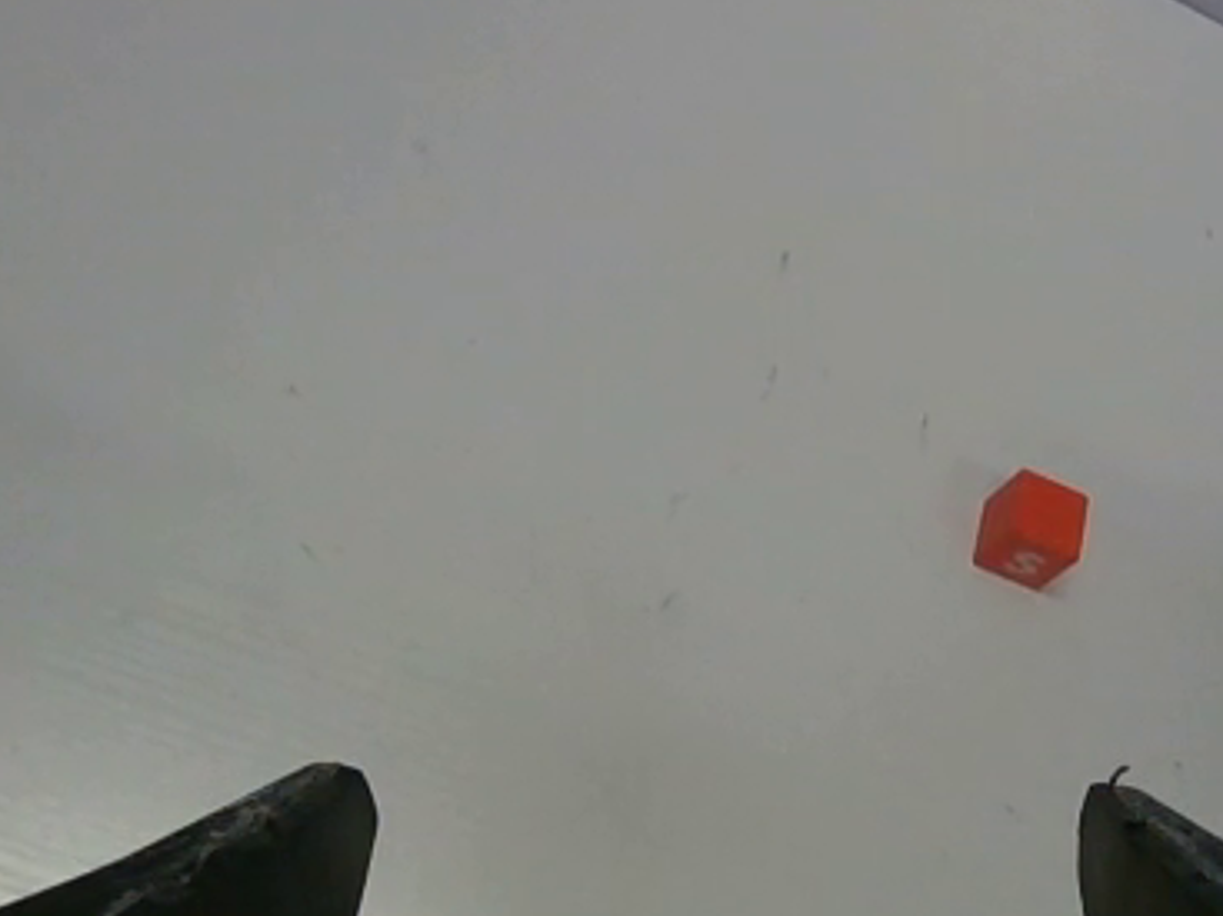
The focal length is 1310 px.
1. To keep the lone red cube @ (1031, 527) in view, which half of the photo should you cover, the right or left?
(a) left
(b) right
(a)
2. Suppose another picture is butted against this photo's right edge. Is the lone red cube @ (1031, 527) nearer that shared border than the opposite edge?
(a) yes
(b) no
(a)
